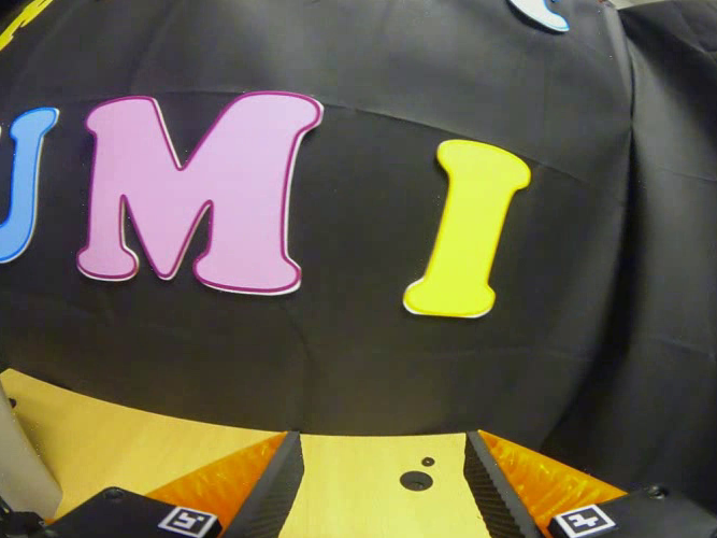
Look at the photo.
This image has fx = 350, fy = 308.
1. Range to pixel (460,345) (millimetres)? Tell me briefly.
Maybe 548mm.
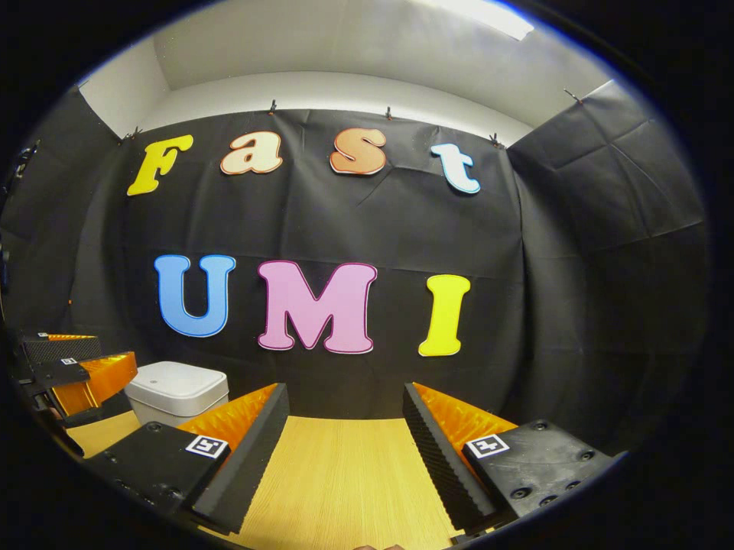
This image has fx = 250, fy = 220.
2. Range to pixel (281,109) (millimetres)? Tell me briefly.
Maybe 748mm.
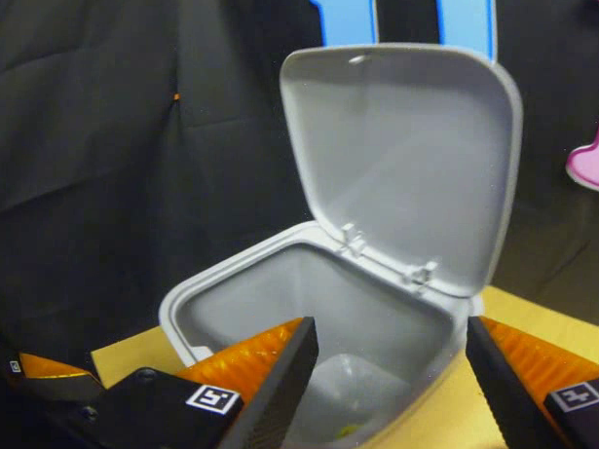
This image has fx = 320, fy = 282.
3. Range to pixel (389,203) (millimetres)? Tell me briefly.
Maybe 224mm.
